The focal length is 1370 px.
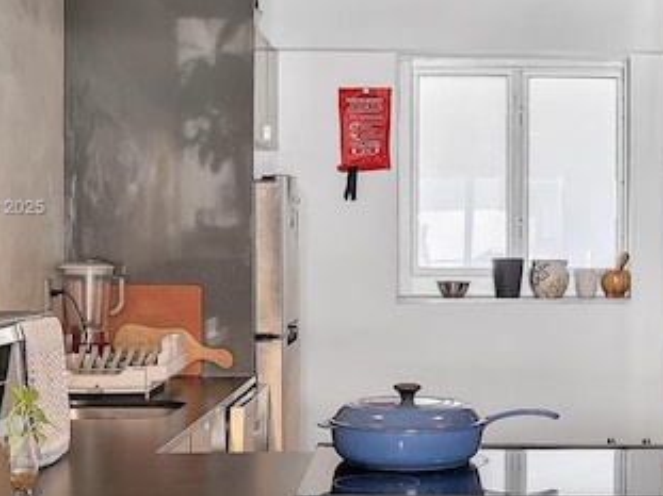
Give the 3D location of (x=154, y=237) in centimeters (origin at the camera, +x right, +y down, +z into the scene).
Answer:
(-68, -4, 540)

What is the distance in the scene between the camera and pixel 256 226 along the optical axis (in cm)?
541

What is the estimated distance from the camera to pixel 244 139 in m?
5.34

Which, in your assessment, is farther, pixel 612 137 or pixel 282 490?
pixel 612 137

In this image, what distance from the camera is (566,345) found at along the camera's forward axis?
6226 millimetres

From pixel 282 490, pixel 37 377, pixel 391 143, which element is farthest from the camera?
pixel 391 143

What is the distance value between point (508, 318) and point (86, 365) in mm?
2261

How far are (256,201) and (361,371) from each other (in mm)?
1229

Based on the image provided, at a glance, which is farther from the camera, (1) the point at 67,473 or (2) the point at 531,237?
(2) the point at 531,237

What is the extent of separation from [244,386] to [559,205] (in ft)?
6.80

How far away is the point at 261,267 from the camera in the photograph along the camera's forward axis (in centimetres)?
545

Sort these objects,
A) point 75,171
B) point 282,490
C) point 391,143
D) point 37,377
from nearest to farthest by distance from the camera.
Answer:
point 282,490 → point 37,377 → point 75,171 → point 391,143

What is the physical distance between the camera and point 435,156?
6.43 metres

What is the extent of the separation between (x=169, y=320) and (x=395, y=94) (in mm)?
1635

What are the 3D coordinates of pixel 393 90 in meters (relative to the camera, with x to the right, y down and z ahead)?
(0.28, -0.72, 6.28)

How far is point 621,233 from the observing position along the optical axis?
20.8 ft

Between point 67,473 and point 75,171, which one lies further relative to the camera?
point 75,171

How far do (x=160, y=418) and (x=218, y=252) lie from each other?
4.57 ft

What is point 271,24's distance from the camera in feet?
20.2

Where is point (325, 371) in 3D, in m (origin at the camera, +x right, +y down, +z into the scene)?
(-0.03, 0.56, 6.30)

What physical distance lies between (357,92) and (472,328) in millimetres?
1199

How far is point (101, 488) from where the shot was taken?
8.99 ft

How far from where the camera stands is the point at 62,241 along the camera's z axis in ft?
17.5
